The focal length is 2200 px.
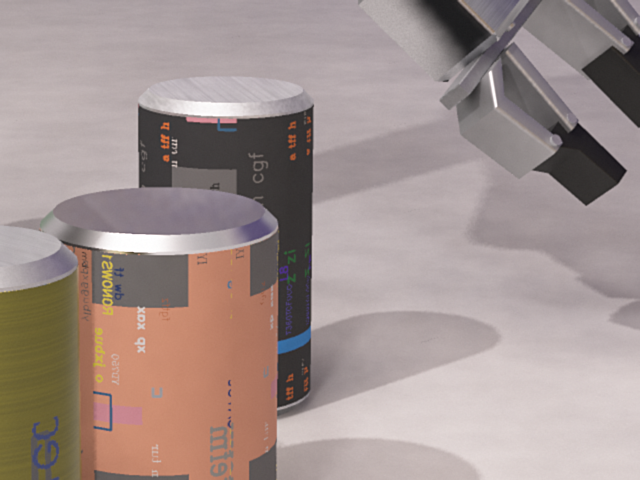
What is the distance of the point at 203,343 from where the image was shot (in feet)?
2.170

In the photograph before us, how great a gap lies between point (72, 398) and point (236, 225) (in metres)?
0.137

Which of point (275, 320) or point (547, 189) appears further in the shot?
point (547, 189)

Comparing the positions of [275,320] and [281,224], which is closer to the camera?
[275,320]

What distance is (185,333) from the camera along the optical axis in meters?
0.659

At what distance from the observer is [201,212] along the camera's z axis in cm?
68.4

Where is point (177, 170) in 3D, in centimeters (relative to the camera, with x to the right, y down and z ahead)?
(-5.2, -2.5, 80.7)

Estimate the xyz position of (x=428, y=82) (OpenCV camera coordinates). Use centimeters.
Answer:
(7.7, -11.2, 156.7)

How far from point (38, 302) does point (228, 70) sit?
1.090 m

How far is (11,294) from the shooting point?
520 millimetres

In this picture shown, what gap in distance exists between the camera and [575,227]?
114.3 cm

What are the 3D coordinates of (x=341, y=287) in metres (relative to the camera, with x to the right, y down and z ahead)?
(0.010, 0.022, 1.021)

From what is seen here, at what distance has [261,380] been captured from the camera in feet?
2.234

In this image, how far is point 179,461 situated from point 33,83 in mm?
907

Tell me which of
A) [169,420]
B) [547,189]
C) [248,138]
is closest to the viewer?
[169,420]

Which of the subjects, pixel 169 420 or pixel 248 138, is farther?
pixel 248 138

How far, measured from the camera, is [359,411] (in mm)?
845

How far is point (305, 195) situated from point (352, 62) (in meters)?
0.832

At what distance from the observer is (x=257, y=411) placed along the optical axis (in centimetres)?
68.1

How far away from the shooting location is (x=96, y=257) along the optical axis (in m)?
0.656

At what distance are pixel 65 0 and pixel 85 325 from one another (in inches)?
52.31

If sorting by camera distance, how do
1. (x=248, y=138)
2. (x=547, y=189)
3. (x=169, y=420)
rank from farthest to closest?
(x=547, y=189) > (x=248, y=138) > (x=169, y=420)

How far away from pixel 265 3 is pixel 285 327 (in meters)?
1.157
